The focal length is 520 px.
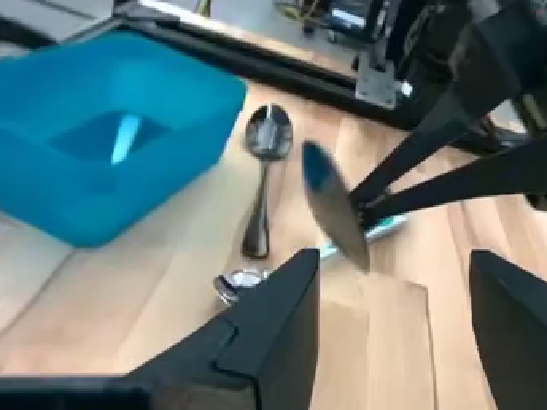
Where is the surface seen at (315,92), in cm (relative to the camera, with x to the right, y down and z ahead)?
(5.1, -13.2, 60.2)

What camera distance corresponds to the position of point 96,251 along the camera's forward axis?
1.084ft

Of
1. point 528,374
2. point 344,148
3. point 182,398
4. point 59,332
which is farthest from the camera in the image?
point 344,148

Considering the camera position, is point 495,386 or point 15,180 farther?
point 15,180

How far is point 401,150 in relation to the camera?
18.7 centimetres

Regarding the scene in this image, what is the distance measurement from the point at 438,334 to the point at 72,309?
221 millimetres

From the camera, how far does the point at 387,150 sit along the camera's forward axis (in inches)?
21.49

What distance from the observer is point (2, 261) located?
1.015 feet

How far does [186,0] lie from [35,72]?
3396 millimetres

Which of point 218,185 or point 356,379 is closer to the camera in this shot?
point 356,379

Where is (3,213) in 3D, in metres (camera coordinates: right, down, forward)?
(-0.162, 0.005, 0.340)

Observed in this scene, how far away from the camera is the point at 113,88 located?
18.07 inches

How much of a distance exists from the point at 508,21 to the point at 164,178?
24.9 centimetres

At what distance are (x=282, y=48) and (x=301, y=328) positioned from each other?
693 mm

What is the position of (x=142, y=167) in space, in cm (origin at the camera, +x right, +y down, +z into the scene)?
(-7.6, -2.3, 32.0)

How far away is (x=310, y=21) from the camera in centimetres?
355.8

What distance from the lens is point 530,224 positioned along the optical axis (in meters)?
0.490

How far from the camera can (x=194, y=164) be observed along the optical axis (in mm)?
396

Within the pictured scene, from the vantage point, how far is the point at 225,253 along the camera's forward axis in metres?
0.355

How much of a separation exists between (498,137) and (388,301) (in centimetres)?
35.1

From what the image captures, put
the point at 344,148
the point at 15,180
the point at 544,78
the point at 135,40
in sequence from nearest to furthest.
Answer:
the point at 544,78
the point at 15,180
the point at 135,40
the point at 344,148

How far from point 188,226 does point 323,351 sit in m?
0.130

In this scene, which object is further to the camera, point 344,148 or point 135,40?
point 344,148
